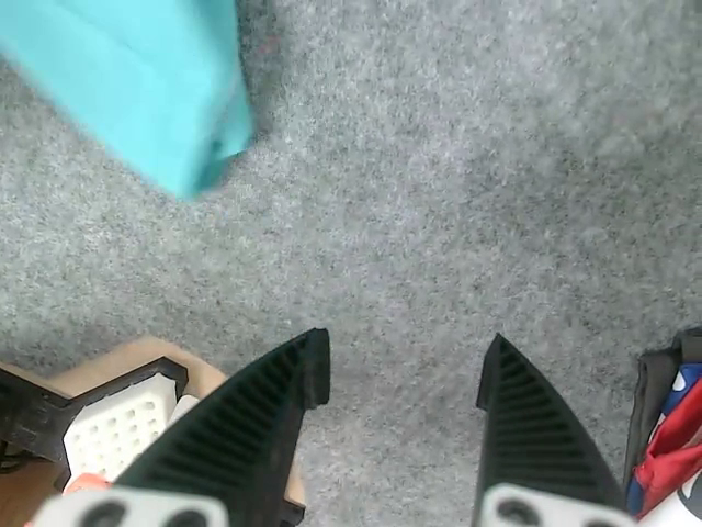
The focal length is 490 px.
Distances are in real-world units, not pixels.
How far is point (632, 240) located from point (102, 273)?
23.1 cm

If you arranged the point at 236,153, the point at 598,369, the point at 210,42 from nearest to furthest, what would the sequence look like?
the point at 210,42 < the point at 236,153 < the point at 598,369

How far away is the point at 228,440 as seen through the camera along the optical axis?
3.57 inches

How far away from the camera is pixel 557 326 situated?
0.229 meters

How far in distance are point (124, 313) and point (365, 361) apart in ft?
0.376

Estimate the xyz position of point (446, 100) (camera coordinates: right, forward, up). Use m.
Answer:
(0.033, 0.189, 0.062)

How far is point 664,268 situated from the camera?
21.6cm

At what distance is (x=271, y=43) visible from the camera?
0.183 meters

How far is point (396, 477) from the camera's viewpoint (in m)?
0.268

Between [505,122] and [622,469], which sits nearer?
[505,122]

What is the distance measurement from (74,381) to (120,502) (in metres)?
0.206

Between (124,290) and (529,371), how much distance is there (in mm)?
185

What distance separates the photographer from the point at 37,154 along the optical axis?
0.202 m

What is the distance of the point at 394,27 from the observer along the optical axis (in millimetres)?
180

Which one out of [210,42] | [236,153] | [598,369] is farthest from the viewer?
[598,369]

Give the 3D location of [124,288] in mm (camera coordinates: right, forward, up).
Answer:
(-107, 224, -11)

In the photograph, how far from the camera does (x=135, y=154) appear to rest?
18.9 centimetres

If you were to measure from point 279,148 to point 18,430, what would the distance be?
0.205 meters

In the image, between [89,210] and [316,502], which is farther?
[316,502]

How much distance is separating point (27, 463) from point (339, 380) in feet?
0.578

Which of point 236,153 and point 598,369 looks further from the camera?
point 598,369

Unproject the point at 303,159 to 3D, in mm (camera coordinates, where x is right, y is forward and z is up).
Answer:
(-23, 200, 42)

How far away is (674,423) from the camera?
0.732 feet
